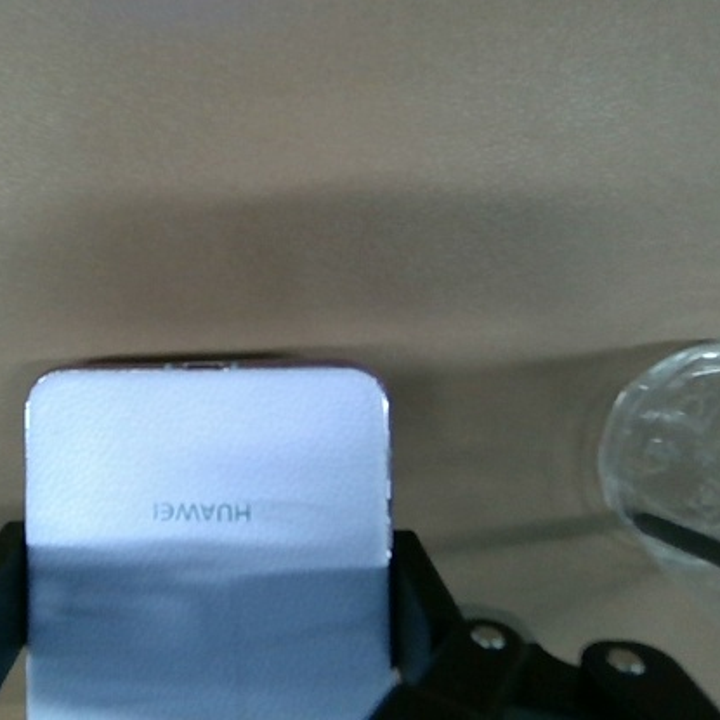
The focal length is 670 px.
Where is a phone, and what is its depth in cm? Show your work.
Pixel: (210, 530)
Edges: (28, 543), (391, 539)
Apparent span = √((391 - 28)² + (543 - 539)²) = 363 px
Actual span ≈ 7.5 cm
Distance from the camera = focal length × actual span / apparent span = 670 × 7.5 / 363 = 13.8 cm
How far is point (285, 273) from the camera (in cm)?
16.4
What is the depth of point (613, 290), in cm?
17.4
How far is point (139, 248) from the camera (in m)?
0.159
